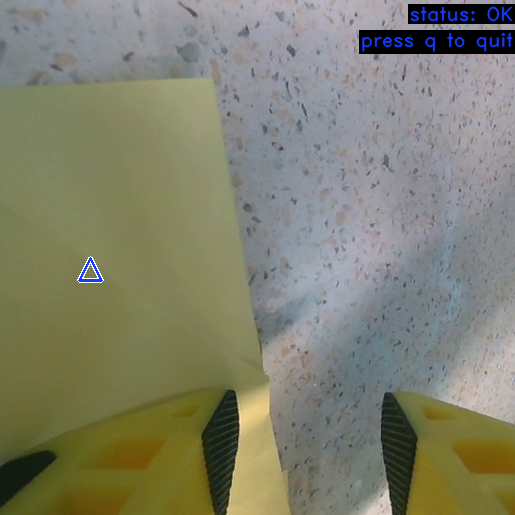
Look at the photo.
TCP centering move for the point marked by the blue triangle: left: 3.7 cm, up: 3.9 cm
